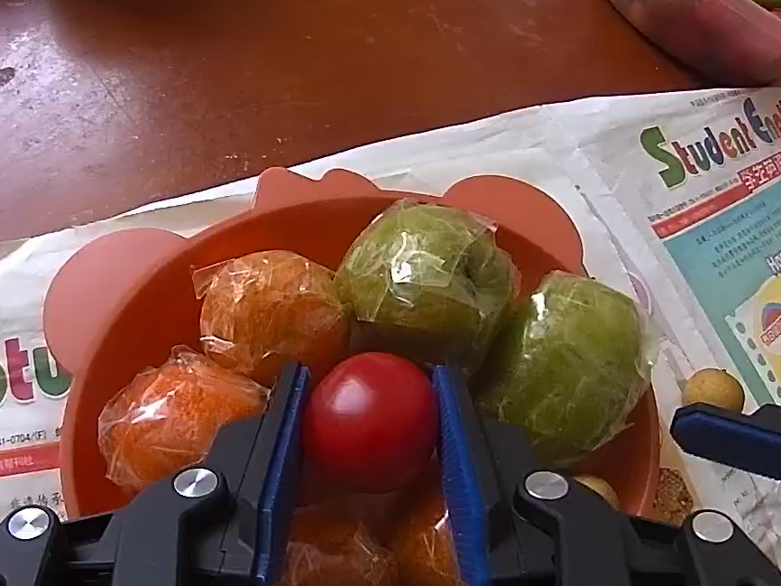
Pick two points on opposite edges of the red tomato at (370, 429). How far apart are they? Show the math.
Actual size ~ 2.9 cm
Endpoints: (370, 352), (370, 495)
Size in the image = 495 - 352 = 143 px
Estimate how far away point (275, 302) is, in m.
0.128
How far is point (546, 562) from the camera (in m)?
0.066
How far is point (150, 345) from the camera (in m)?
0.133
